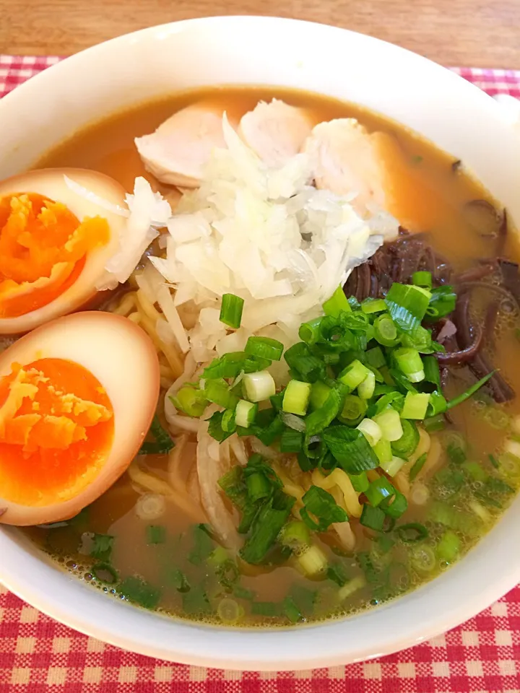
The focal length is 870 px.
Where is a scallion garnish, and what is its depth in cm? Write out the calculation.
Pixel: (321, 510)
Edge pixels: (304, 494), (345, 521)
Size in pixels = √((345 - 304)² + (521 - 494)²) = 49 px
Physical size ≈ 1.2 cm
Depth = focal length × physical size / size in pixels = 870 × 1.2 / 49 = 21.3 cm
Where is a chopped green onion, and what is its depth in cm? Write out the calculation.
Pixel: (266, 528)
Edge pixels: (246, 562), (285, 495)
Size in pixels = √((285 - 246)² + (562 - 495)²) = 78 px
Physical size ≈ 2.0 cm
Depth = focal length × physical size / size in pixels = 870 × 2.0 / 78 = 22.3 cm
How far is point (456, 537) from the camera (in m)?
0.23
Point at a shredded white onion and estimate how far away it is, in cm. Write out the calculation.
Pixel: (261, 244)
Edge pixels: (170, 283), (378, 209)
Size in pixels = √((378 - 170)² + (283 - 209)²) = 221 px
Physical size ≈ 6.2 cm
Depth = focal length × physical size / size in pixels = 870 × 6.2 / 221 = 24.4 cm
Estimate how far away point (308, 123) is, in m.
0.29
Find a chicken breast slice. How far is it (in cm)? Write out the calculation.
Pixel: (183, 145)
Edge pixels: (152, 173), (222, 110)
Size in pixels = √((222 - 152)² + (173 - 110)²) = 94 px
Physical size ≈ 3.0 cm
Depth = focal length × physical size / size in pixels = 870 × 3.0 / 94 = 27.8 cm
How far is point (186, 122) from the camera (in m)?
0.29
